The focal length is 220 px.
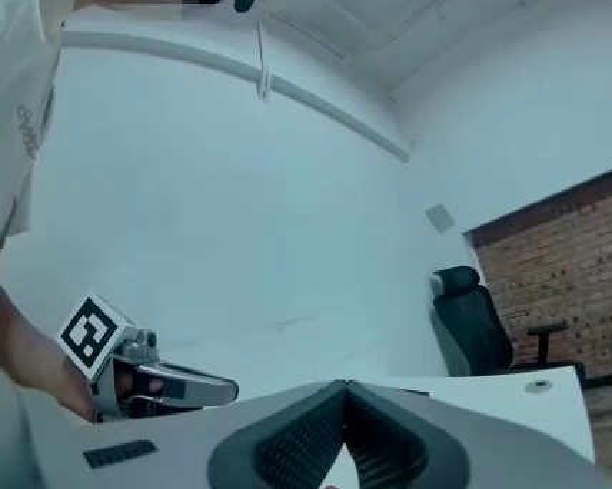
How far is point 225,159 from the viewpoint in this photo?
69.3cm

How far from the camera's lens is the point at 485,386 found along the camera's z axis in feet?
1.11

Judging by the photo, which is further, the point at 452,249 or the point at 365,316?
the point at 452,249

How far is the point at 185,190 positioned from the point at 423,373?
1138 mm

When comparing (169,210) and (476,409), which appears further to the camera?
(169,210)

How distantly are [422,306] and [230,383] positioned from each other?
1039 mm

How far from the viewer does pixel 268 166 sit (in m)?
0.78

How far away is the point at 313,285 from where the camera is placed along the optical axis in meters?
0.67

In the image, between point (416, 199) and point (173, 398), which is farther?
point (416, 199)

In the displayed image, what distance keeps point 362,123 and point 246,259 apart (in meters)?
1.20

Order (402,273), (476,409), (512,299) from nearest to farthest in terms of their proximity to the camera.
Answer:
1. (476,409)
2. (402,273)
3. (512,299)

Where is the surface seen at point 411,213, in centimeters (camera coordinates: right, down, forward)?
(67.6, -21.9, 131.5)

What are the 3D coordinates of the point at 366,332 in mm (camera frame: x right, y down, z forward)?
(211, 310, 699)

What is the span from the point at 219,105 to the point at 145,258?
2.121 ft

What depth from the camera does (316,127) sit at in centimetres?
108.2

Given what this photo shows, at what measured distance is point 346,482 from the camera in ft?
0.68

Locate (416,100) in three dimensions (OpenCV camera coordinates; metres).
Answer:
(0.980, -1.413, 1.750)

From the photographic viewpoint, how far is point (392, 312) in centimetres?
82.0

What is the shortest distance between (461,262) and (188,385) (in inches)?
66.46

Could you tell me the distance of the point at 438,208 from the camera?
137.8cm

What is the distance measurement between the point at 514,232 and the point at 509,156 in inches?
21.65

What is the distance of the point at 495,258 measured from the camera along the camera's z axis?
1.24m

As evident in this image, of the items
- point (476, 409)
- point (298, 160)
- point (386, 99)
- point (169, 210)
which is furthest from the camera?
point (386, 99)
